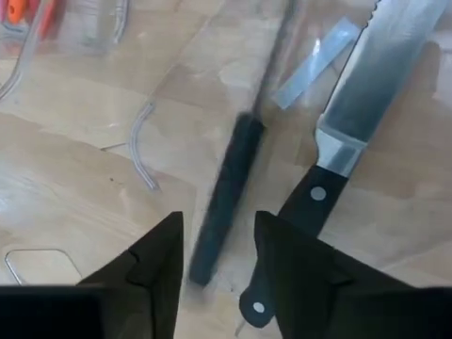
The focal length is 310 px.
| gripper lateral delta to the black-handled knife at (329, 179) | right by 0.05 m |
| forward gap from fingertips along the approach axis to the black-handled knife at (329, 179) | 0.02 m |
